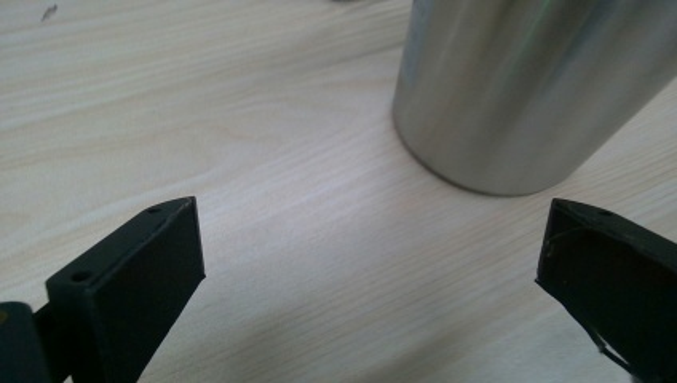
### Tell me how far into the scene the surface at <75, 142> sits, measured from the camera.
around 0.154 m

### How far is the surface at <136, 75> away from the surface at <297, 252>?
around 0.131 m

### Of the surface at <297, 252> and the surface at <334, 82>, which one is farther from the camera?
the surface at <334, 82>

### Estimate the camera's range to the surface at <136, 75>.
around 0.178 m

